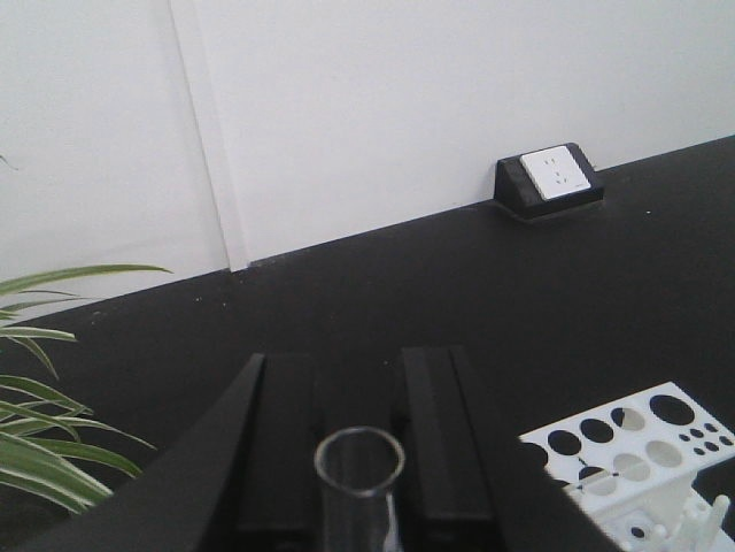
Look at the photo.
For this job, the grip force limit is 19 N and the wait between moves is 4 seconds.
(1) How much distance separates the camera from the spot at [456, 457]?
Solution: About 9.3cm
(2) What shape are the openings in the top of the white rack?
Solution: Round
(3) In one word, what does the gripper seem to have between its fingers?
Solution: Tube
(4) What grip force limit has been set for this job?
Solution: The grip force limit is 19 N.
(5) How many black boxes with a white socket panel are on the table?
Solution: Just one
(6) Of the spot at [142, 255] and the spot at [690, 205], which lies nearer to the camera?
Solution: The spot at [142, 255]
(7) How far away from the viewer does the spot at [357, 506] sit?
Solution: About 9.0cm
